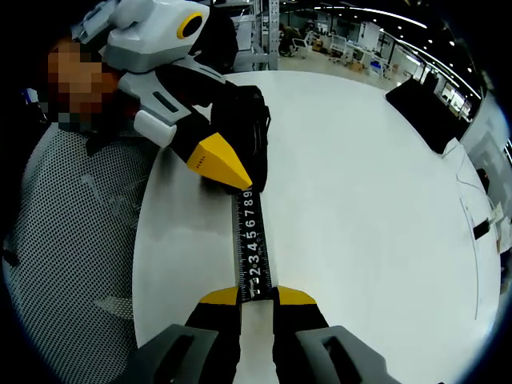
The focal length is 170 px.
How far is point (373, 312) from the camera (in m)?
0.108
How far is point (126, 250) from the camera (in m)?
0.154
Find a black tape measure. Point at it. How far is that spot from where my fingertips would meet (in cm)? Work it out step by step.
Where the fingertips would meet: pixel (262, 280), depth ≈ 12.5 cm
Black tape measure: pixel (254, 283), depth ≈ 10.6 cm
Forward = object depth - fingertip depth = 10.6 - 12.5 = -1.9 cm
Right of the fingertips ≈ -0.6 cm
Down from the fingertips ≈ -0.7 cm
Straight-line distance = √(forward² + right² + down²) = √((-1.9)² + (-0.6)² + (-0.7)²) = 2.1 cm
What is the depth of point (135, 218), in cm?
17.5
